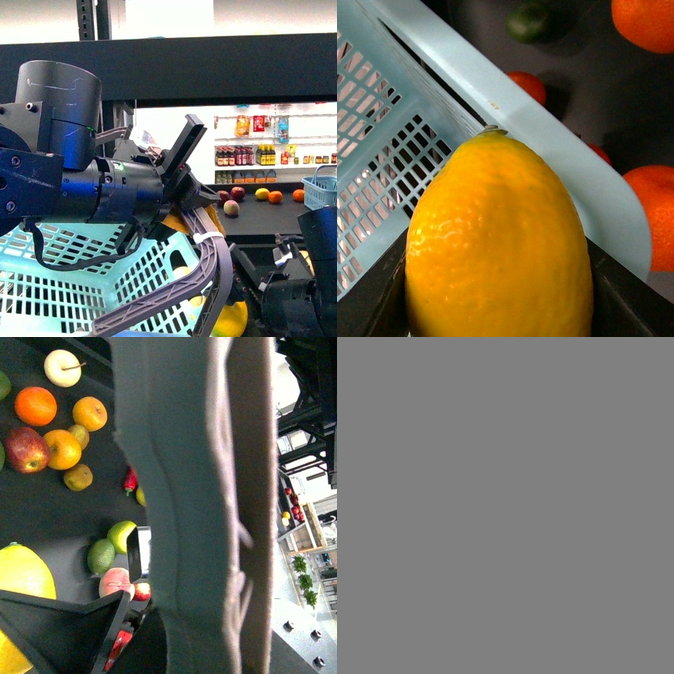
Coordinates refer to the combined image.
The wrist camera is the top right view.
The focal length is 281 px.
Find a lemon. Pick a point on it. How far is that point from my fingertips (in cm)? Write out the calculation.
Where the fingertips would meet: at (488, 234), depth ~ 10.0 cm
Lemon: at (498, 245), depth ~ 6.3 cm
Forward = object depth - fingertip depth = 6.3 - 10.0 = -3.7 cm
Right of the fingertips ~ -0.1 cm
Down from the fingertips ~ -0.6 cm
Straight-line distance = sqrt(forward**2 + right**2 + down**2) = sqrt((-3.7)**2 + (-0.1)**2 + (-0.6)**2) = 3.7 cm
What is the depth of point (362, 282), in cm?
6.7
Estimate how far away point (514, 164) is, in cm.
7.3
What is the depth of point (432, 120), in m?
0.320
